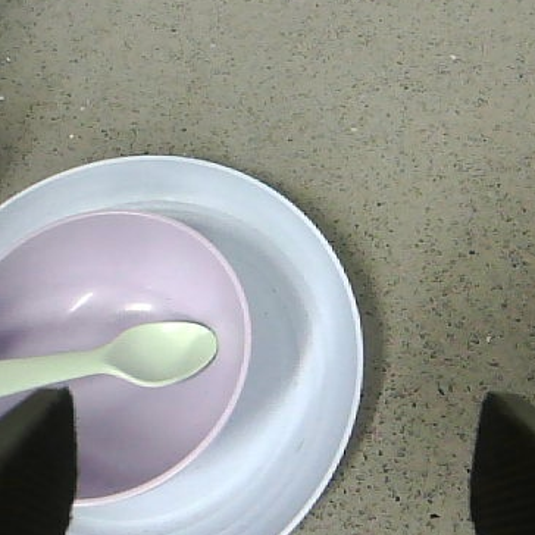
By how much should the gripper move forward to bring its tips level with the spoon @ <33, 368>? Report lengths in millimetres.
180
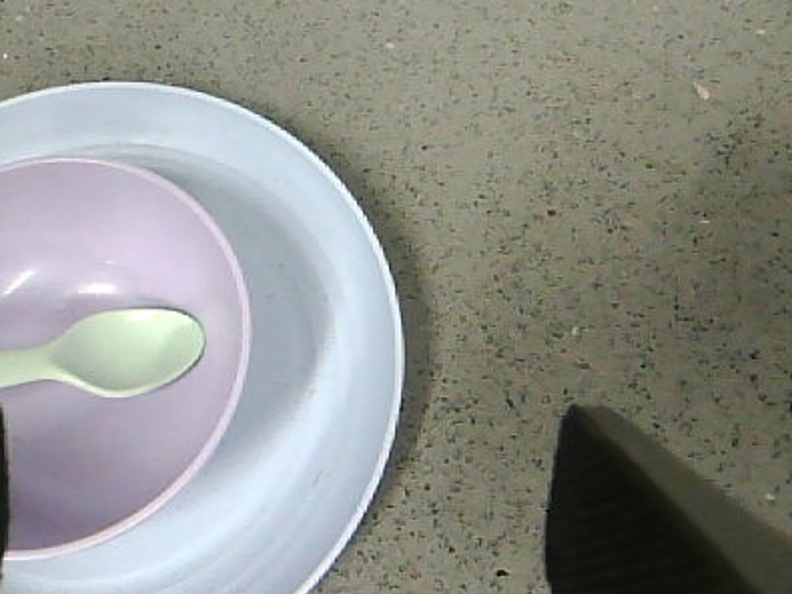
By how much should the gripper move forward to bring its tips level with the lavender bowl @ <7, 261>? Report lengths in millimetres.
239
